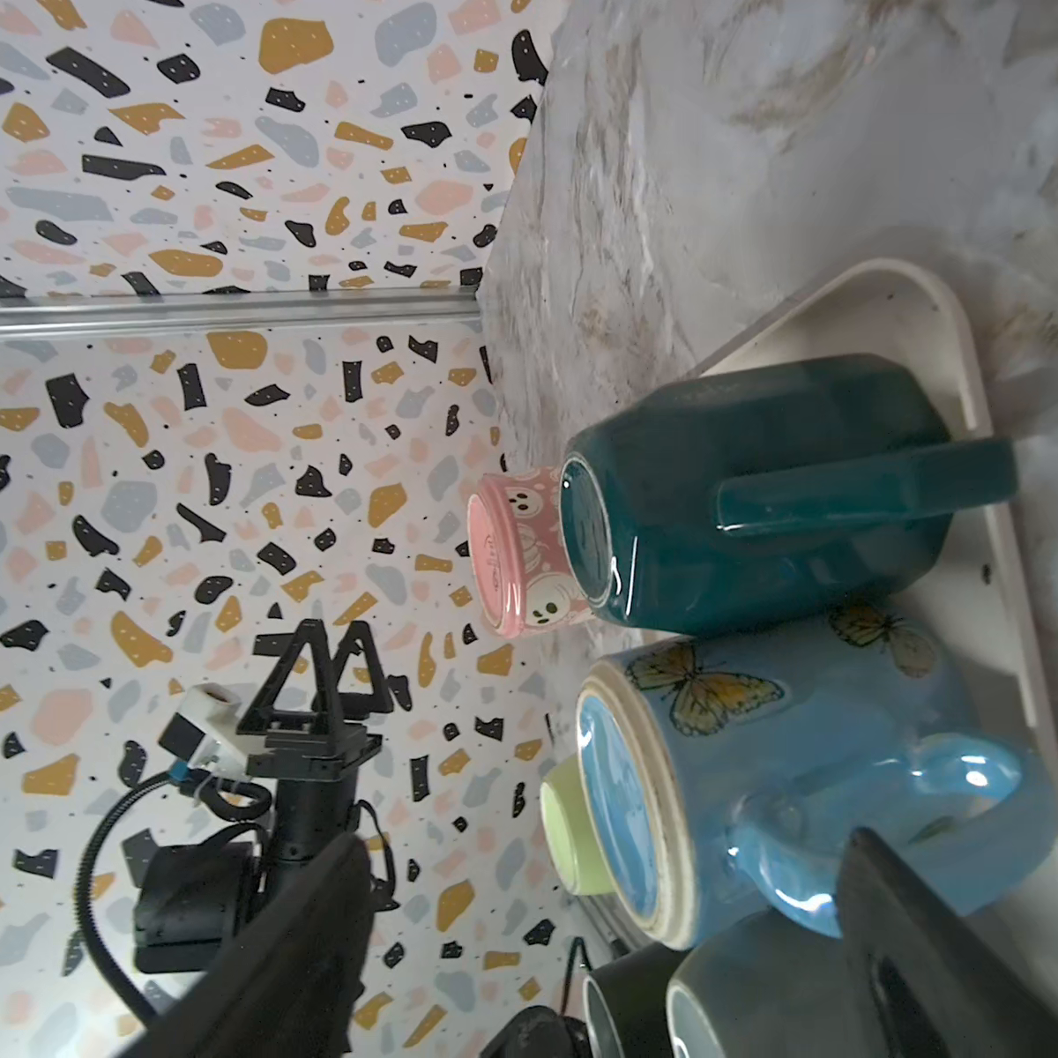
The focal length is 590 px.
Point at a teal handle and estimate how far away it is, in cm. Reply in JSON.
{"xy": [920, 482], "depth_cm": 14.1}
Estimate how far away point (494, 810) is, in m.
0.81
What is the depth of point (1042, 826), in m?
0.14
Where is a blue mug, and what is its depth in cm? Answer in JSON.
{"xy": [767, 740], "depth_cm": 17.2}
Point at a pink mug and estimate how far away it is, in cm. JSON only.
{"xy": [525, 582], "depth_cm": 29.5}
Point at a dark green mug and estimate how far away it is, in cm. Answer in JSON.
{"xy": [767, 494], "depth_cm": 15.4}
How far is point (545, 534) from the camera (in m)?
0.30
